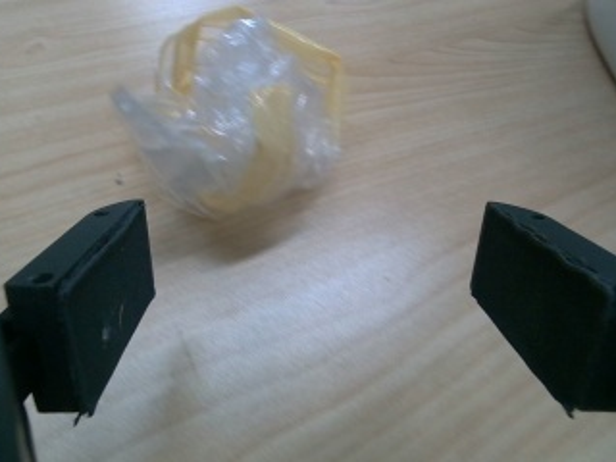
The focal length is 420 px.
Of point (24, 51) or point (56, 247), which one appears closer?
point (56, 247)

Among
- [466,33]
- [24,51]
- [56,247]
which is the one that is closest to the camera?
[56,247]

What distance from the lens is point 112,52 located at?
0.195 meters

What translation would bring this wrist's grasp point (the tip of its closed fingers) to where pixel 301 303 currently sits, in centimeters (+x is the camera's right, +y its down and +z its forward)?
(-0.7, 2.4, 3.7)

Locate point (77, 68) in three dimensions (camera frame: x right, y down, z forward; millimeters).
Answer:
(-107, -75, 187)

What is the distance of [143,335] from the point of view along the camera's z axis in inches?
5.31

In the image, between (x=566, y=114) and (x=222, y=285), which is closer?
(x=222, y=285)

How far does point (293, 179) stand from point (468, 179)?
87mm

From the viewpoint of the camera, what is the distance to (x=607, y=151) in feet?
0.690

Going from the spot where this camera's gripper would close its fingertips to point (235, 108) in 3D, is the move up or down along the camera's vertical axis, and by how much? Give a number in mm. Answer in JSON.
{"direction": "up", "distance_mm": 41}

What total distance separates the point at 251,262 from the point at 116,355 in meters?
0.074

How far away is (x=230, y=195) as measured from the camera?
13.5 centimetres

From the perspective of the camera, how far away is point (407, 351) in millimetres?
146

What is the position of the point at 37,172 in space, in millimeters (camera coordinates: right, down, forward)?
(-106, -23, 158)

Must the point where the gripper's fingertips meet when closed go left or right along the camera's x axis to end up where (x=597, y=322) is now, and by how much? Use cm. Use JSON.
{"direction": "right", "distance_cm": 4.4}

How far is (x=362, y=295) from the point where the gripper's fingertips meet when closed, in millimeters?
50

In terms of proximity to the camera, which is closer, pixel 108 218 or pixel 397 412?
pixel 108 218

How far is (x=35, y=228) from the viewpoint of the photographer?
5.79 inches

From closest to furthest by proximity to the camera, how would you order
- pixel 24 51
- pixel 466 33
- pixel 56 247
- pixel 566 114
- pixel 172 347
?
pixel 56 247 → pixel 172 347 → pixel 24 51 → pixel 566 114 → pixel 466 33

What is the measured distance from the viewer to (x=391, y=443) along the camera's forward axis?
0.431ft

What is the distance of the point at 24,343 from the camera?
2.61 inches

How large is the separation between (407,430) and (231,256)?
0.271ft

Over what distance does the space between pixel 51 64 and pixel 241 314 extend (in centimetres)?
14.9

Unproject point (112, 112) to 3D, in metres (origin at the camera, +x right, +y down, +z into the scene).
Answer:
(-0.085, -0.052, 0.178)

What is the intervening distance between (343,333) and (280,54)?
0.099m

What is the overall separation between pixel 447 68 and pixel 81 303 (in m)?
0.215

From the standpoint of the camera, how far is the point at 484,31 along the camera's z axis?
245 millimetres
